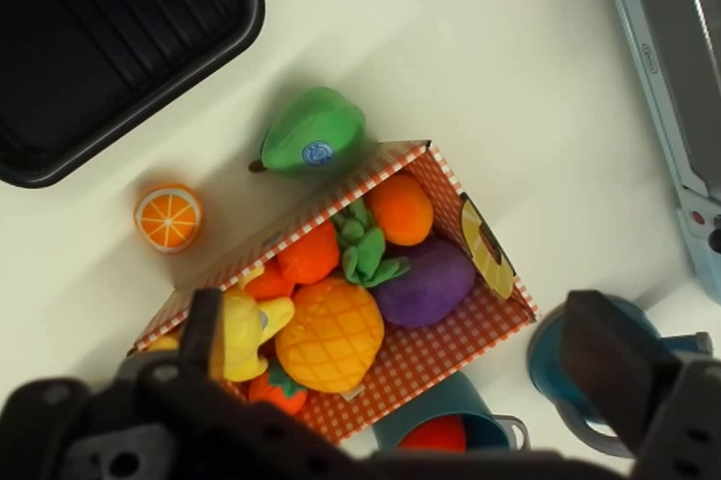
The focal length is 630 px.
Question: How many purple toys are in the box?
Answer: Just one

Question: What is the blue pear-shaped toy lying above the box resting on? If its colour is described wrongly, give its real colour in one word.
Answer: Green

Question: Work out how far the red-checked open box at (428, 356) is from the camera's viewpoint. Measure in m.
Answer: about 0.513 m

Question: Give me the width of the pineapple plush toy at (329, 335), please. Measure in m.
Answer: about 0.074 m

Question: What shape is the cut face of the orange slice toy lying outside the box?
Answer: Round

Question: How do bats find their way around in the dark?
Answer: Many bats make high-pitched sounds and listen for the echoes.

